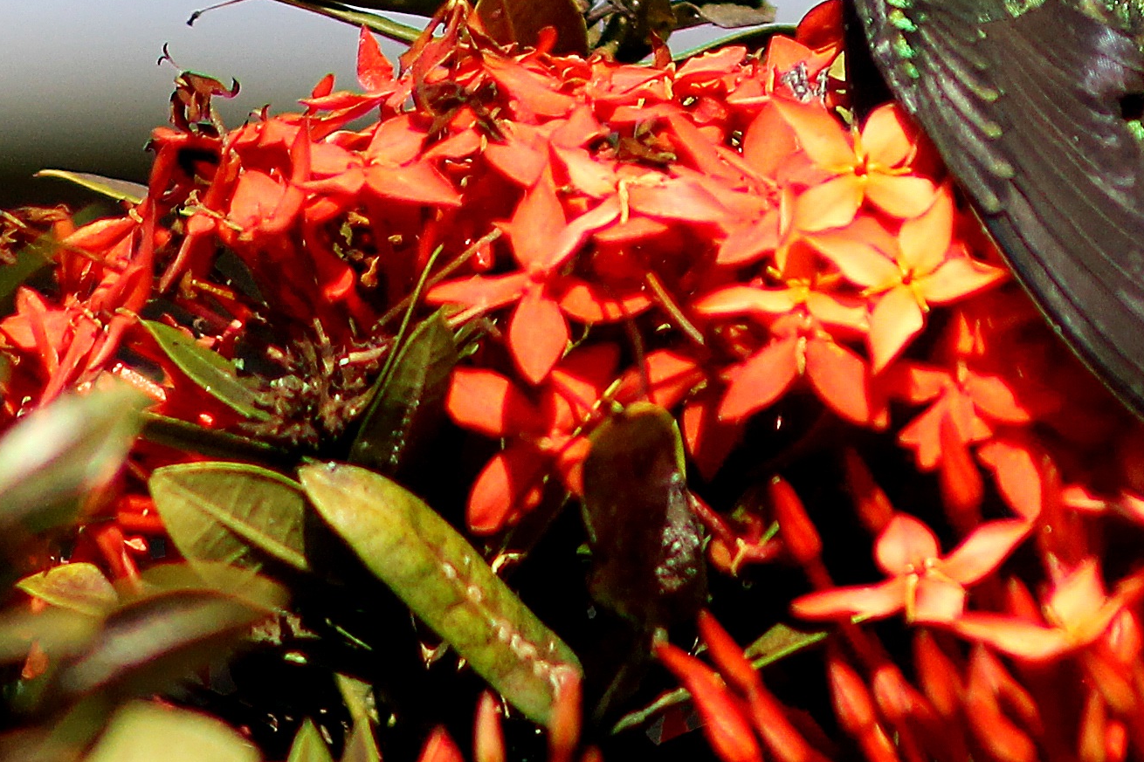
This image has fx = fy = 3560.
Q1. How far from the camera would you say the red ixora flower cluster at pixel (578, 269) is? Reply in plain English.
A1. Maybe 0.256 metres.

Q2. Now find how far the red ixora flower cluster at pixel (578, 269) is from the hummingbird at pixel (1060, 45). Reply in plain English.
A2. Roughly 0.061 metres.

Q3. I want to know how far the green leaf at pixel (445, 583) is from the camera. Reply in plain English.
A3. Maybe 0.243 metres.

